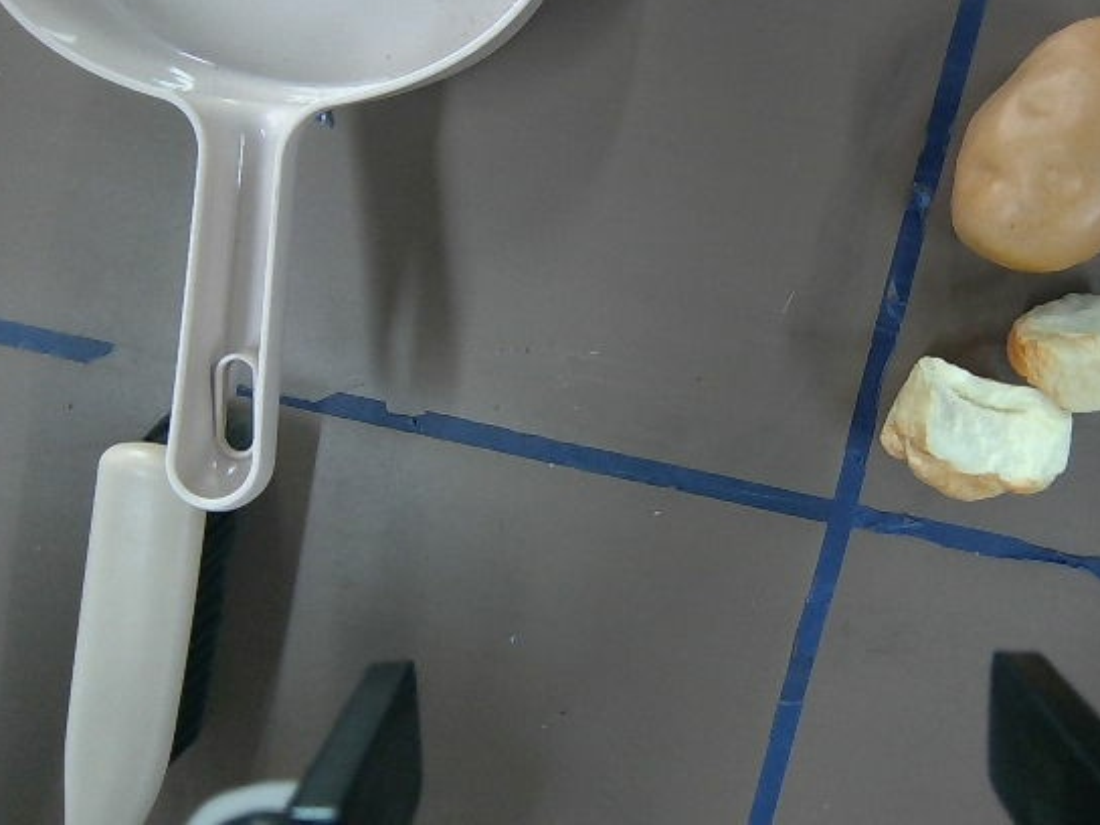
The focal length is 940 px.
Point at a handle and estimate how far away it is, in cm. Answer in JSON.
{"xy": [229, 340], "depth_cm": 29.2}
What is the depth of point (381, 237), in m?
0.368
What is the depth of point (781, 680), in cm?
39.4
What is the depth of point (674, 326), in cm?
37.2
